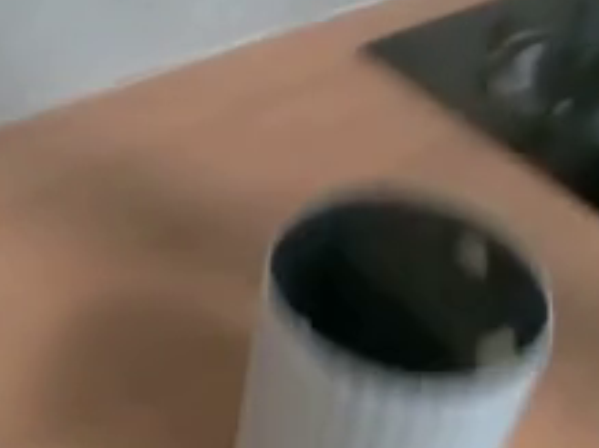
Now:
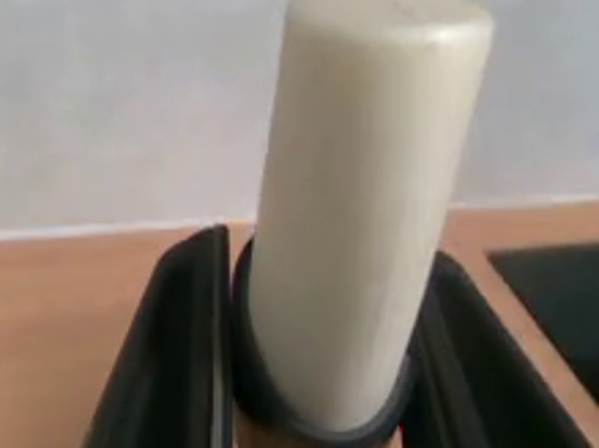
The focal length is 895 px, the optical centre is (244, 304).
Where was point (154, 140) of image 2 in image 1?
[71, 22]
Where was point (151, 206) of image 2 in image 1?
[82, 85]
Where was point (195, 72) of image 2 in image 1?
out of view
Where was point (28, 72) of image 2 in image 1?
out of view
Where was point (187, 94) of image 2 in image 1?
out of view
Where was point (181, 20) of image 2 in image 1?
out of view
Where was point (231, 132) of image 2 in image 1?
out of view
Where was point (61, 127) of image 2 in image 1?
out of view
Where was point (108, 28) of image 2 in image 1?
out of view
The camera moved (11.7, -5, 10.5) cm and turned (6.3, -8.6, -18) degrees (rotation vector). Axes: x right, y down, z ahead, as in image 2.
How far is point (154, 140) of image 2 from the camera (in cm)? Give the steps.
Match in image 1: (71, 22)
Lens distortion: small
Corrected for the turn = (71, 22) rotated by (-6.3, 8.6, 18) degrees = (285, 111)
Disparity in x = 285 - 154 = 131 px
Pixels from centre = 285 - 244 = 41 px
Depth = (focal length * move right - pixels from centre * move ahead) / disparity = (895 * 11.7 - 41 * 10.5) / 131 = (10471.5 - 430.5) / 131 = 10041 / 131 = 76.6 cm
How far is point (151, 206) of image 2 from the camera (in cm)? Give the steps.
Match in image 1: (82, 85)
Lens distortion: small
Corrected for the turn = (82, 85) rotated by (-6.3, 8.6, 18) degrees = (276, 170)
Disparity in x = 276 - 151 = 125 px
Pixels from centre = 276 - 244 = 32 px
Depth = (focal length * move right - pixels from centre * move ahead) / disparity = (895 * 11.7 - 32 * 10.5) / 125 = (10471.5 - 336) / 125 = 10135.5 / 125 = 81.1 cm
